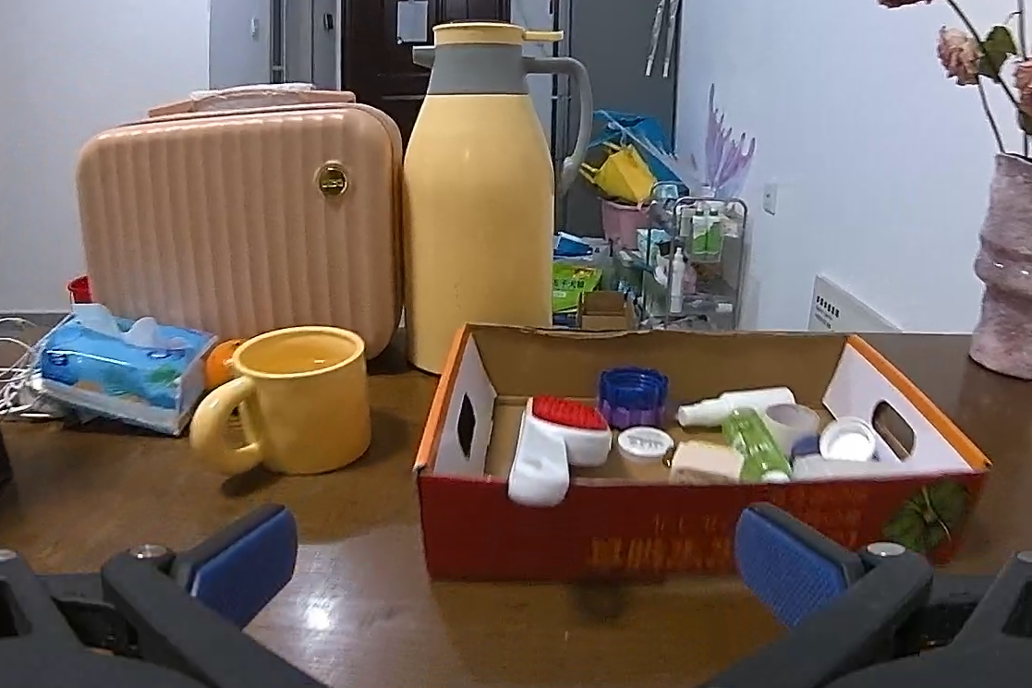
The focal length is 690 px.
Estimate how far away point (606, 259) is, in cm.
292.8
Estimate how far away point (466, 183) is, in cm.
56.2
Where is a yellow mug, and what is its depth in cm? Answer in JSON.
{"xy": [297, 388], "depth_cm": 43.1}
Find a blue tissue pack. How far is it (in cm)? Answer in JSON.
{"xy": [139, 371], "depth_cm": 47.2}
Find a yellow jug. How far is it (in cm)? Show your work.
Pixel: (477, 163)
Opposite edges: (404, 192), (554, 205)
Span in the image = sqrt((554 - 404)^2 + (205 - 192)^2) = 151 px
Real span ≈ 13.2 cm
Distance from the camera = focal length * real span / span in the image = 690 * 13.2 / 151 = 60.3 cm
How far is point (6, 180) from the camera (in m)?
2.483
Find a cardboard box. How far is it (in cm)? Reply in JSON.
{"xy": [621, 522], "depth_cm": 33.7}
